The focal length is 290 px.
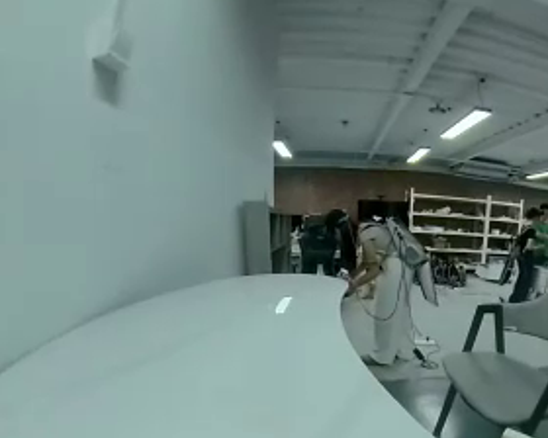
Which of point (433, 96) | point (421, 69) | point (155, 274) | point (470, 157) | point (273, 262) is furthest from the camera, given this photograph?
point (470, 157)

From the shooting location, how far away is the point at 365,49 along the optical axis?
2788 millimetres

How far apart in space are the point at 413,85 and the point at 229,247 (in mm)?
2734

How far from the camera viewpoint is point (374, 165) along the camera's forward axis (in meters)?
4.874

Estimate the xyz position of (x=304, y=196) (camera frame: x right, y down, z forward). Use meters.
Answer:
(0.511, -0.395, 5.351)

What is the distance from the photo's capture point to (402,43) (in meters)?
2.559

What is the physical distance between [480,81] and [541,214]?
2164 millimetres

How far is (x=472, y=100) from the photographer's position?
10.647ft

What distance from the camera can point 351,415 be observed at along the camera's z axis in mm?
235

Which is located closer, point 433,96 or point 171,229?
point 171,229

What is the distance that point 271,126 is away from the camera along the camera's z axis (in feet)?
8.239

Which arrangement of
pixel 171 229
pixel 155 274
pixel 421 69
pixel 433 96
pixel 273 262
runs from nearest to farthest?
1. pixel 155 274
2. pixel 171 229
3. pixel 273 262
4. pixel 421 69
5. pixel 433 96

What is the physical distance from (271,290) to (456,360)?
73.0cm

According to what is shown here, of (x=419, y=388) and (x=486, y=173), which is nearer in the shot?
(x=419, y=388)

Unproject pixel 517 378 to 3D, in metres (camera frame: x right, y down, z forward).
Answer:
(0.784, 0.508, 0.649)

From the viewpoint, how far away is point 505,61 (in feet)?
7.597

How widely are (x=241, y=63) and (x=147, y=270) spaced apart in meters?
1.295

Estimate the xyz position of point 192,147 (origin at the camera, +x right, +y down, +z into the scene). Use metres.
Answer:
(-0.303, -0.266, 1.197)

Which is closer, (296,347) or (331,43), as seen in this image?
(296,347)

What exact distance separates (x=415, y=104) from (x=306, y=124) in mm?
1806

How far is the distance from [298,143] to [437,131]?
2.375m

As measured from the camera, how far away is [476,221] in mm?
4075

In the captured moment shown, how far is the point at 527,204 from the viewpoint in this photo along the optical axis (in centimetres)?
375.1
